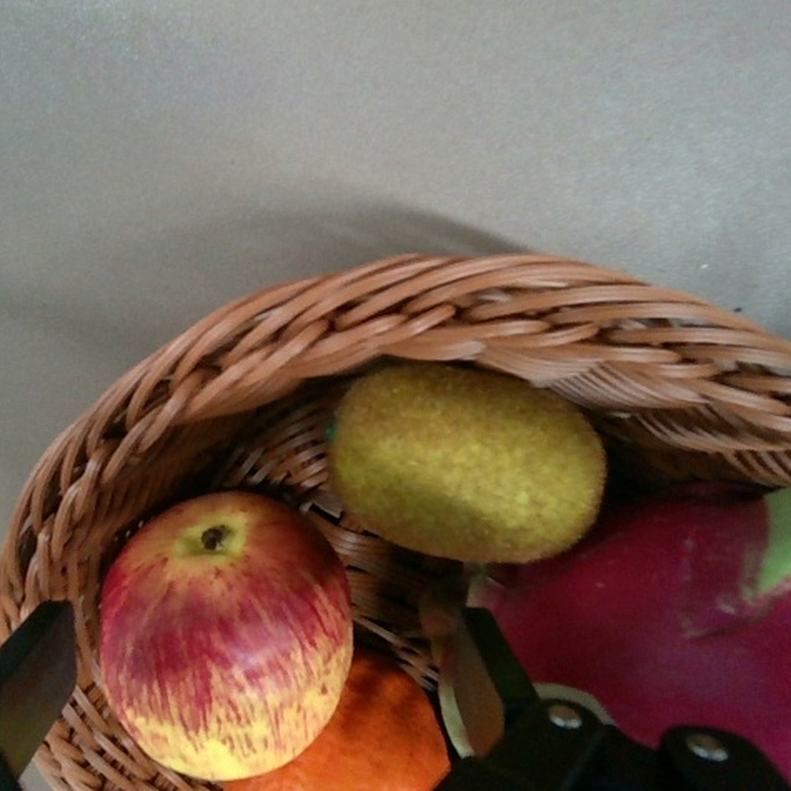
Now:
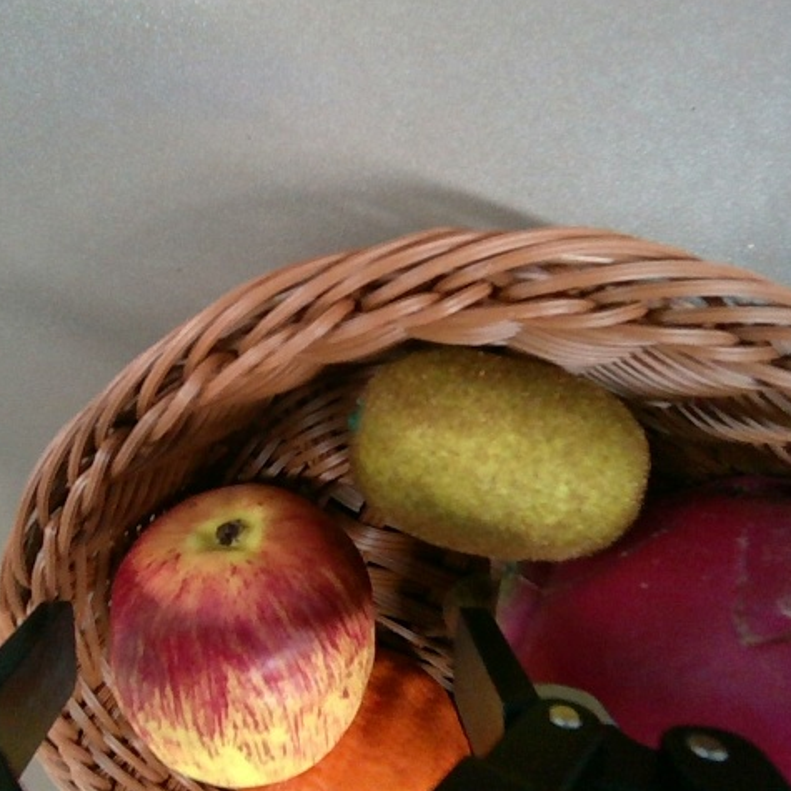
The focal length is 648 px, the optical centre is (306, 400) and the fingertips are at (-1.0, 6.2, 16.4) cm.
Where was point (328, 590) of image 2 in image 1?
[307, 591]
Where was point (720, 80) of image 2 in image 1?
[672, 113]
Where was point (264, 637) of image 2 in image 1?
[245, 636]
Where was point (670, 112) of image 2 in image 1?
[627, 142]
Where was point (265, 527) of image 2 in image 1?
[247, 532]
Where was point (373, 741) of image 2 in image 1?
[352, 736]
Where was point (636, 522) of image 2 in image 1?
[595, 525]
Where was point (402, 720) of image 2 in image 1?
[379, 716]
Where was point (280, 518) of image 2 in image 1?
[261, 524]
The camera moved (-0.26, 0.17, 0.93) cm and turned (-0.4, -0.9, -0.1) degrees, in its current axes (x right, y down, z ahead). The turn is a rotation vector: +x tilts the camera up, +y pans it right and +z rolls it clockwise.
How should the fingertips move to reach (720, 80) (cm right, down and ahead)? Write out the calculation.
Same point in image 1: (672, 113)
Lens distortion: small
Corrected for the turn = (672, 113) rotated by (0.4, 0.9, 0.1) degrees = (687, 106)
Shift in x = 687 - 720 = -33 px
Pixels from centre = 687 - 306 = 381 px
Depth = (focal length * move right - pixels from centre * move ahead) / shift = (648 * (-0.26) - 381 * 0.93) / (-33) = (-168.48 - 354.33) / (-33) = -522.81 / (-33) = 15.8 cm
Right of the camera = (x - centre x) * depth / focal length = (720 - 306) * 15.8 / 648 = 10.1 cm
Down from the camera = (y - centre y) * depth / focal length = (80 - 400) * 15.8 / 648 = -7.8 cm
From the fingertips = (right, down, depth) - fingertips = (10.1, -7.8, 15.8) - (-1.0, 6.2, 16.4) = (11.1, -14.0, -0.6) cm
Between the fingers? no
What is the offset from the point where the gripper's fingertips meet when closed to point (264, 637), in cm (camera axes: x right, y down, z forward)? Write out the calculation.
Same point in image 1: (245, 636)
Lens distortion: small
Corrected for the turn = (245, 636) rotated by (0.4, 0.9, 0.1) degrees = (255, 630)
Shift in x = 255 - 264 = -9 px, too small to triangulate
Depth ≈ 14.2 cm
Right of the camera = (x - centre x) * depth / focal length = (264 - 306) * 14.2 / 648 = -0.9 cm
Down from the camera = (y - centre y) * depth / focal length = (637 - 400) * 14.2 / 648 = 5.2 cm
From the fingertips = (right, down, depth) - fingertips = (-0.9, 5.2, 14.2) - (-1.0, 6.2, 16.4) = (0.1, -1.0, -2.2) cm
Between the fingers? maybe
